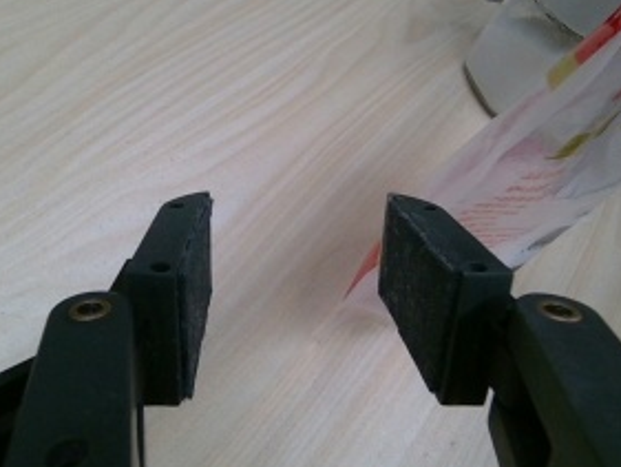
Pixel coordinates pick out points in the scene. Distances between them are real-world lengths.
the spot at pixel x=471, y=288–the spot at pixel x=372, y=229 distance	16.4 cm.
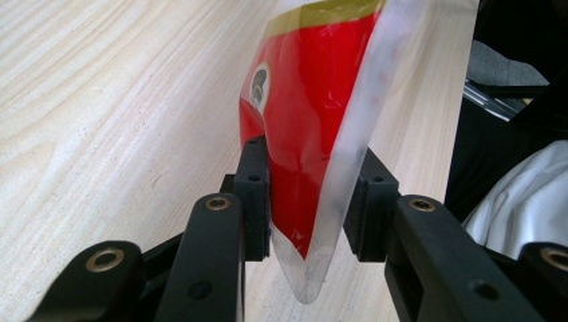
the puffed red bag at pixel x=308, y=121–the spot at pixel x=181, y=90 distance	14.4 cm.
